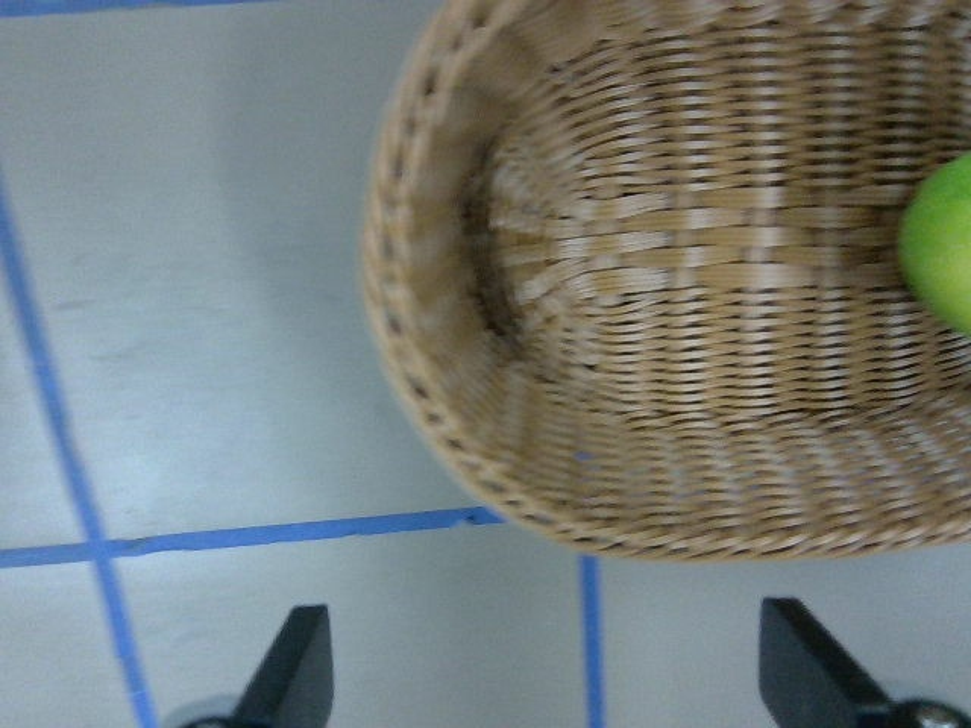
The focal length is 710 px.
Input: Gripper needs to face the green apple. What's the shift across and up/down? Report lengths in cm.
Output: 15.9 centimetres right and 9.7 centimetres up, roughly.
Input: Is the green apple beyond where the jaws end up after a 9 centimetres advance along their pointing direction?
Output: yes
